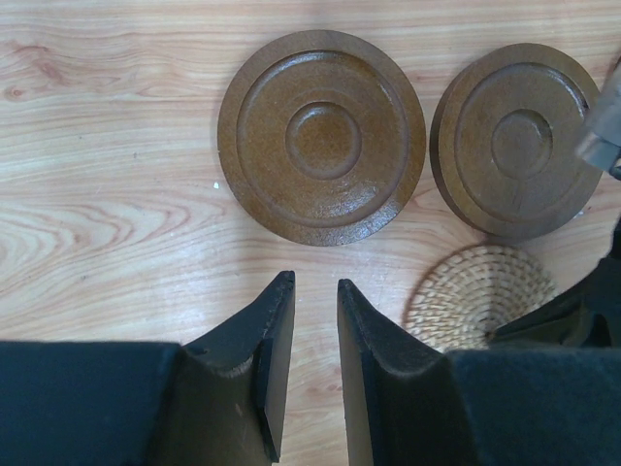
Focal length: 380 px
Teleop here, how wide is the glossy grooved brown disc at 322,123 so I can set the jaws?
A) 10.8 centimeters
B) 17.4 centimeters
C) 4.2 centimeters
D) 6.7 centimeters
A)
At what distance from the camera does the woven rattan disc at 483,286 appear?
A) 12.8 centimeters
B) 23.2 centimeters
B)
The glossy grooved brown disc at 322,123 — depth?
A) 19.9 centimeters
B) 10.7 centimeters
A)
